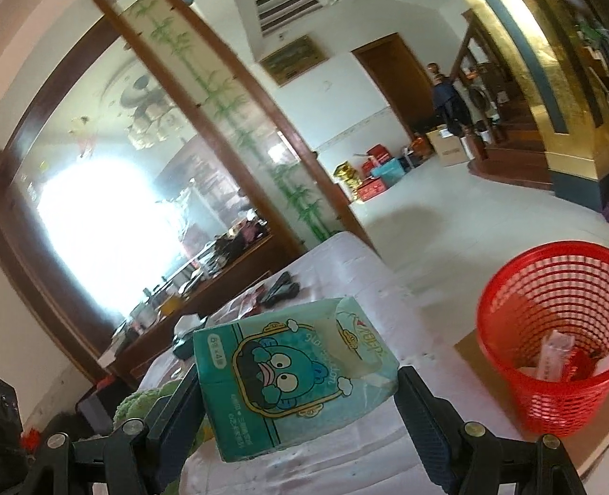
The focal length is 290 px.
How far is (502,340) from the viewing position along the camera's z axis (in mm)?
268

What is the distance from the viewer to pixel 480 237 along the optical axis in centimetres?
173.9

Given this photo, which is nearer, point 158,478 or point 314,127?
point 158,478

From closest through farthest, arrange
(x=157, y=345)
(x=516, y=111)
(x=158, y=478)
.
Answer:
(x=158, y=478) → (x=157, y=345) → (x=516, y=111)

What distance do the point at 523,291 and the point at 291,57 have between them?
4813 millimetres

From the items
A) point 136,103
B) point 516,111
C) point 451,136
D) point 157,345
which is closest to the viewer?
point 157,345

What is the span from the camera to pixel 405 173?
13.268ft

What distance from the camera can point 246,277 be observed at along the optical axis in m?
1.14

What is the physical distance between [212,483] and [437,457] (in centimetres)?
40.5

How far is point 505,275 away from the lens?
0.29 metres

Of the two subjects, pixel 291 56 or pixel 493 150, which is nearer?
pixel 493 150

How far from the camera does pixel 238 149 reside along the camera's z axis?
45.93 inches

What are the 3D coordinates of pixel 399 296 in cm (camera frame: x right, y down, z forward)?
(15.2, 7.4, 44.2)

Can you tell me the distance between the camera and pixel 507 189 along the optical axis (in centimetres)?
200.0

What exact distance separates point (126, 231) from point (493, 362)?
2152 mm

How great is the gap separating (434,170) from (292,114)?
7.482 ft

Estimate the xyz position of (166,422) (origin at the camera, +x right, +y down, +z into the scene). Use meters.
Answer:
(-0.042, 0.050, 0.068)

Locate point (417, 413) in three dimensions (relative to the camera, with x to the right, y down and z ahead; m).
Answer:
(0.038, 0.054, 0.080)

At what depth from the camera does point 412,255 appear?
2.13 m

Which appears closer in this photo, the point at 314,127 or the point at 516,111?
the point at 516,111

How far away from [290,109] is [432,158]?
2274mm

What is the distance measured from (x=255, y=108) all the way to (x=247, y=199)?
1.329 feet
